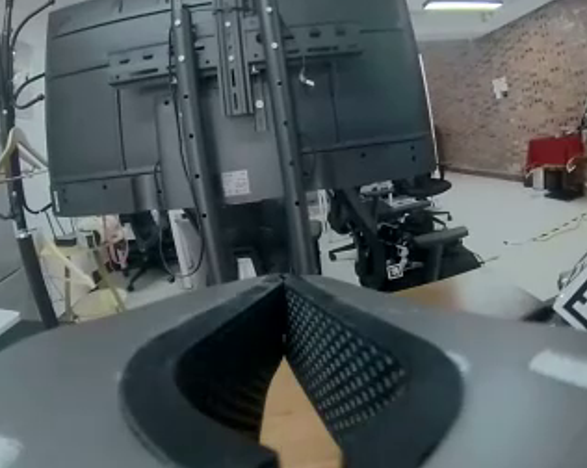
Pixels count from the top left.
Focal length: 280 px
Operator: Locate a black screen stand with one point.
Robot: (229, 43)
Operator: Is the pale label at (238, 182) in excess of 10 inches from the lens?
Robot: yes
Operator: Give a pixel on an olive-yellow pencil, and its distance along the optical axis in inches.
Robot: No olive-yellow pencil in view, so I can't say.
